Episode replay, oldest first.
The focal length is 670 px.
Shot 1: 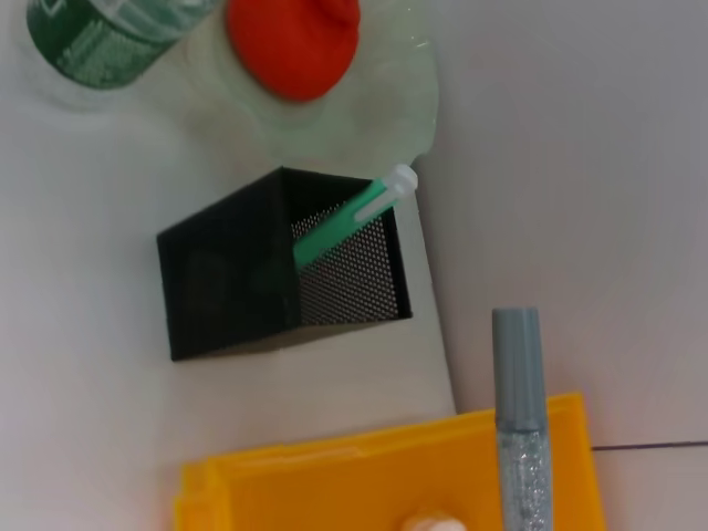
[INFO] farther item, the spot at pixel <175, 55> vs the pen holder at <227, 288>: the spot at pixel <175, 55>
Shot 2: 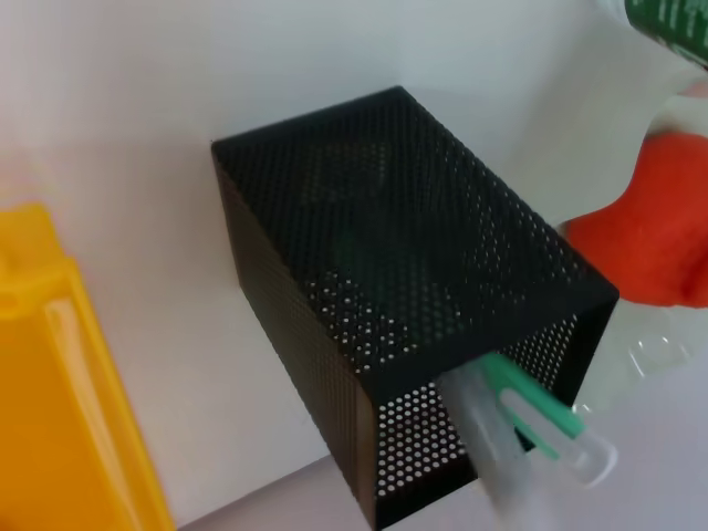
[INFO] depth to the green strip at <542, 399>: 21.0 cm
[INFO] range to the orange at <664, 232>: 30.4 cm
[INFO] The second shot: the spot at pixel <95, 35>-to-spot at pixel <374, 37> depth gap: 4.2 cm
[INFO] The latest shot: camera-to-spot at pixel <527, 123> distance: 28.2 cm
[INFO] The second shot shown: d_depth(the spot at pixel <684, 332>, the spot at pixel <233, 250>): 15.0 cm
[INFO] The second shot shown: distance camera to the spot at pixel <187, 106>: 20.1 cm
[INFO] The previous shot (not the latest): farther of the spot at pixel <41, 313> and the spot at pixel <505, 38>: the spot at pixel <505, 38>
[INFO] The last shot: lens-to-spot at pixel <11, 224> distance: 15.9 cm
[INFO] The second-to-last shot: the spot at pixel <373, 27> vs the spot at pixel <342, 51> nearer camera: the spot at pixel <342, 51>
